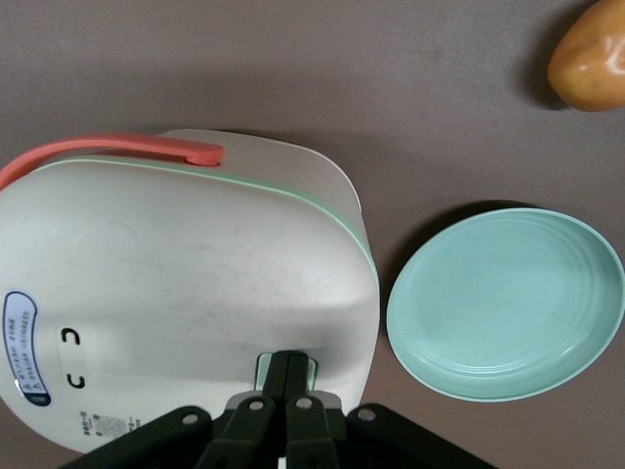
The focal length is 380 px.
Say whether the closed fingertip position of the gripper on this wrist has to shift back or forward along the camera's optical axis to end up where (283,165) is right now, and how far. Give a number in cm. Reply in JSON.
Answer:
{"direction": "forward", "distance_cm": 5.0}

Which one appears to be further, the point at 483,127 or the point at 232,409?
the point at 483,127

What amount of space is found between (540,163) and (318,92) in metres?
0.184

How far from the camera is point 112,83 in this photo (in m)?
0.299

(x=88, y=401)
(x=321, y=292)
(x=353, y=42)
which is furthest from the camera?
(x=353, y=42)

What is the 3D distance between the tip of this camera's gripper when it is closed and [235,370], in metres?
0.025

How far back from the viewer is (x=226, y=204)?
14.9 centimetres

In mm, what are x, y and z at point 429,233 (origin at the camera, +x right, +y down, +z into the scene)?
(97, -2, 325)

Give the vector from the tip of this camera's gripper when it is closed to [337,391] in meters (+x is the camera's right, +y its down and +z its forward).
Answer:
(0.019, 0.016, 0.013)

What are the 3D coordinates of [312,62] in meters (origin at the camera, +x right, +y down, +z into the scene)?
(-0.004, -0.130, 0.281)

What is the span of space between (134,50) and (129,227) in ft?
0.701

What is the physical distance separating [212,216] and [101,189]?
0.046 meters

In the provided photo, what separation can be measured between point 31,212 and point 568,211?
1.180ft

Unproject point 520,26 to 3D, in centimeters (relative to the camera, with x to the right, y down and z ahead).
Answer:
(14.3, -14.7, 26.2)

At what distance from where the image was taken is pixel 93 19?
0.282m

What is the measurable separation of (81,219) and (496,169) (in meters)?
0.287

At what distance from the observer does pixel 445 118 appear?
0.289 meters

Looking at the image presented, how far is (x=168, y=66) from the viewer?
291 millimetres

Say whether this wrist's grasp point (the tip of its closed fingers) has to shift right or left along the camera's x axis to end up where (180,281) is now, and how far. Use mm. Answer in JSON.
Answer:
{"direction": "left", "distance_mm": 43}

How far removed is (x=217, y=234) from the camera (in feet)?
0.471

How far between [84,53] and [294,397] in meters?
0.315

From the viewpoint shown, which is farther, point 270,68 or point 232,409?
point 270,68

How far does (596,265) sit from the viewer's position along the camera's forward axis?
312 mm

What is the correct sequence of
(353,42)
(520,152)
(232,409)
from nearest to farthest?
1. (232,409)
2. (353,42)
3. (520,152)

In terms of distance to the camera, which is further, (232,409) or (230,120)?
(230,120)

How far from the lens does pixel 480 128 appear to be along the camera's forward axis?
29.0 centimetres

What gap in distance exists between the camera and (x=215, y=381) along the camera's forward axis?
0.530 ft
